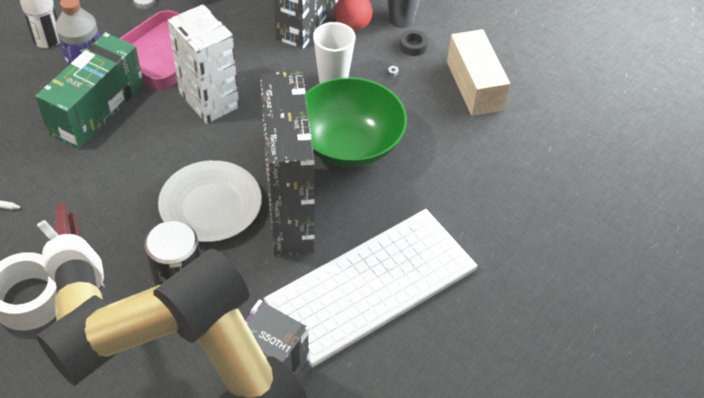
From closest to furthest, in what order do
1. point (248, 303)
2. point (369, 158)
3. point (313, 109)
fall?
point (248, 303), point (369, 158), point (313, 109)

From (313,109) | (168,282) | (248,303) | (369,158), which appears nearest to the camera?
(168,282)

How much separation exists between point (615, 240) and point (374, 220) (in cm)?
38.3

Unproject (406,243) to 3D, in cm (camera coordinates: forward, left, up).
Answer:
(143.2, -8.4, -6.8)

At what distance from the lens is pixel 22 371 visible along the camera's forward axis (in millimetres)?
1298

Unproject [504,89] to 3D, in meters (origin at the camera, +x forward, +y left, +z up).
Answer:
(1.588, -0.260, 0.188)

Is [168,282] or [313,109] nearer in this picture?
[168,282]

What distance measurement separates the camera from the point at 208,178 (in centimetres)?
150.9

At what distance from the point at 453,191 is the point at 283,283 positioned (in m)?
0.327

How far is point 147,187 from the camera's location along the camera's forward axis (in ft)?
4.933

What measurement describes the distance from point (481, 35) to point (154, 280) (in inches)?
28.51

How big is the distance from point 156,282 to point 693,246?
832 mm

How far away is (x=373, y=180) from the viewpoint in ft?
5.014

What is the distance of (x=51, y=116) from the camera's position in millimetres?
1514

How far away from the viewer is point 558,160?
5.144 ft

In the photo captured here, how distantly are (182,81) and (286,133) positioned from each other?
0.381m

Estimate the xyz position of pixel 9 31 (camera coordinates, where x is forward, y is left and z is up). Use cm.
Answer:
(171.6, 63.2, 30.9)

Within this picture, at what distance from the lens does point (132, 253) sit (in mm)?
1425

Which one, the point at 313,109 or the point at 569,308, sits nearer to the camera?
the point at 569,308

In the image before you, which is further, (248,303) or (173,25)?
(173,25)

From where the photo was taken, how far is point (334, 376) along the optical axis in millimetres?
1309

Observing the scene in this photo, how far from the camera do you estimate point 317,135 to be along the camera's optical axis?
61.81 inches

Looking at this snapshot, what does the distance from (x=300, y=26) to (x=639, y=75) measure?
24.63 inches
